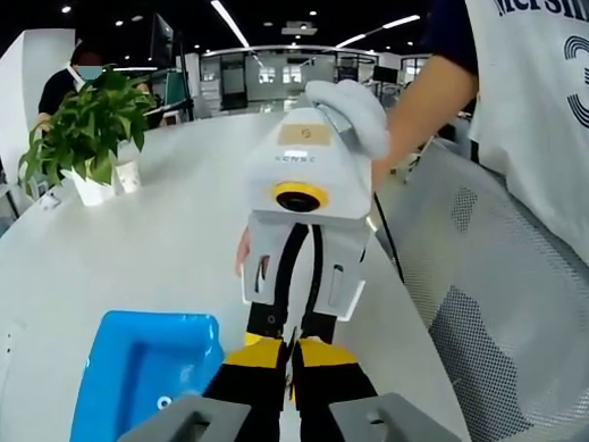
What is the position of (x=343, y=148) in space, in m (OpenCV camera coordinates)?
(0.024, -0.036, 0.113)

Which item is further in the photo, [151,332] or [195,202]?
[195,202]

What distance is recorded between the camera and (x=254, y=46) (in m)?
4.612

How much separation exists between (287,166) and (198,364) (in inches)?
7.72

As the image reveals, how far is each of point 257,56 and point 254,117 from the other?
4.666 metres

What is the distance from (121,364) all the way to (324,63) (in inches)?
237.72

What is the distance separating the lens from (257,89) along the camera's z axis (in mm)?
5043

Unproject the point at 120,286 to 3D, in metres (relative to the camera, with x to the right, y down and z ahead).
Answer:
(-0.239, 0.088, 0.258)

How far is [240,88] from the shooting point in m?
5.027

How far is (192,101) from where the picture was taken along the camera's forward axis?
5.036ft

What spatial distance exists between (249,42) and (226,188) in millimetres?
5854

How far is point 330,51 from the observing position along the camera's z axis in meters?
4.572

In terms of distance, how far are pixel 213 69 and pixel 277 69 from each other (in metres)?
1.537

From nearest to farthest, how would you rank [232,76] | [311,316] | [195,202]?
[311,316] < [195,202] < [232,76]

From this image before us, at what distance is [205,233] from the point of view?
36.4 cm

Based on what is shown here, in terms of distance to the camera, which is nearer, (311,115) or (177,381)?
(311,115)

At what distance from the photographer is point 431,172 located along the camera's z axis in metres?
0.291

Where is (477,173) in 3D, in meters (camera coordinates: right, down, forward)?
(0.225, -0.062, 0.229)

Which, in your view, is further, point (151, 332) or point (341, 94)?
point (151, 332)

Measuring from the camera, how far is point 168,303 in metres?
0.244

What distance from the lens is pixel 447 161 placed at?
268 mm

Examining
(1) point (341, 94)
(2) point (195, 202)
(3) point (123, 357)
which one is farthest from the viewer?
(2) point (195, 202)

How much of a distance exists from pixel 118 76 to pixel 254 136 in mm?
589
